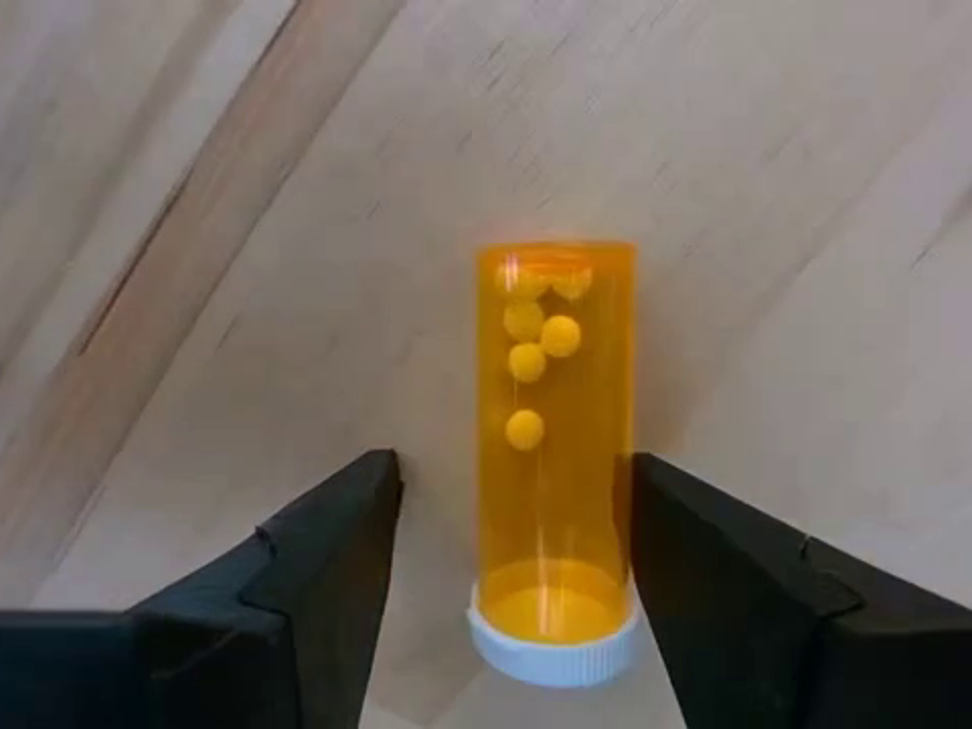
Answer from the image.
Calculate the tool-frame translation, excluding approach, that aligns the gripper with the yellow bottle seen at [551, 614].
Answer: Right 0.004 m and down 0.012 m.
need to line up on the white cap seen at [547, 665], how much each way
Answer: Right 0.003 m and down 0.018 m.
